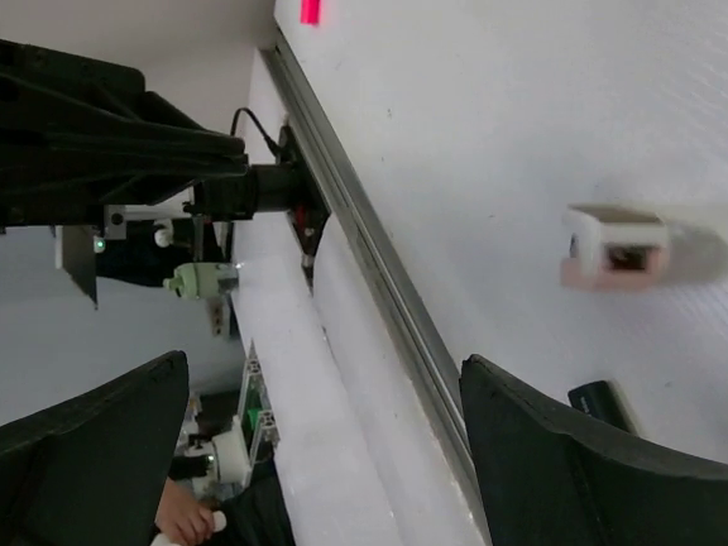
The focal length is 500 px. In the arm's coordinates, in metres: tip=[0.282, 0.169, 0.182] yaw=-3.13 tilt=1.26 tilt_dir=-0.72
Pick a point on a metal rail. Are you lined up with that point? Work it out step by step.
Metal rail: at (422, 350)
Where the gripper would land, going straight down: (685, 317)
Gap right in the picture ≈ -0.217 m
Gap up in the picture ≈ -0.073 m
Picture right, in the arm's axes = (cos(yaw), sin(yaw)) = (cos(-3.13), sin(-3.13)) = (-1.000, -0.012)
Picture up, in the arm's axes = (-sin(yaw), cos(yaw)) = (0.012, -1.000)
Move = gap right × picture right + gap up × picture up = -0.217 × (-1.000, -0.012) + (-0.073) × (0.012, -1.000) = (0.216, 0.076) m
Goal = tip + move = (0.282, 0.169) + (0.216, 0.076) = (0.498, 0.245) m
Distance to move = √(0.216² + 0.076²) = 0.229 m
Lined up (within 0.02 m)? 0.229 ≥ 0.02, so no
